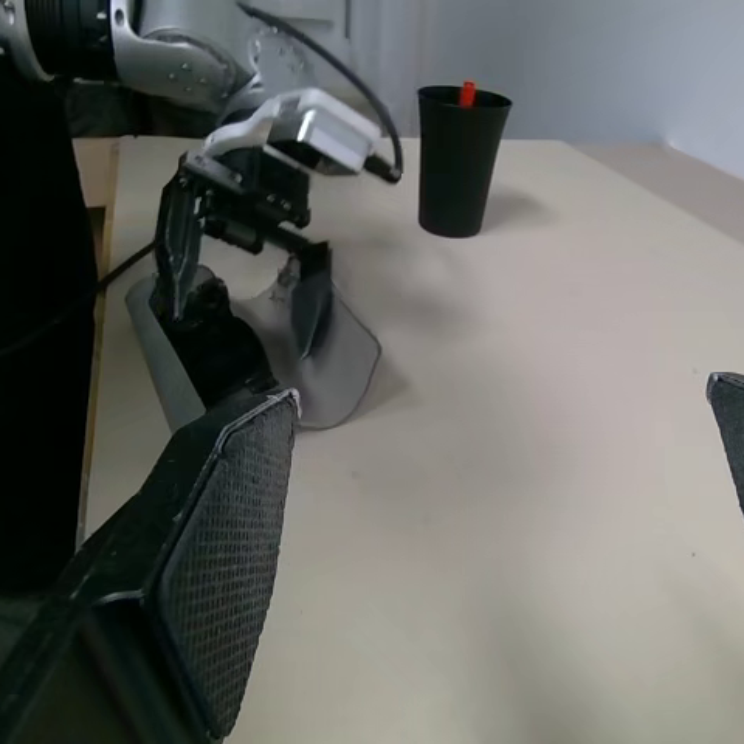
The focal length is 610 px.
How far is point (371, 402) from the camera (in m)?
0.353
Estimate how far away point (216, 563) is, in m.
0.068
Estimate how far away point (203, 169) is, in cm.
31.5
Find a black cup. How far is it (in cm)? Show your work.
Pixel: (462, 161)
Edges: (422, 161), (495, 161)
Span in pixels = 495 - 422 = 73 px
Physical span ≈ 6.6 cm
Distance from the camera = focal length × physical span / span in pixels = 610 × 6.6 / 73 = 55.2 cm
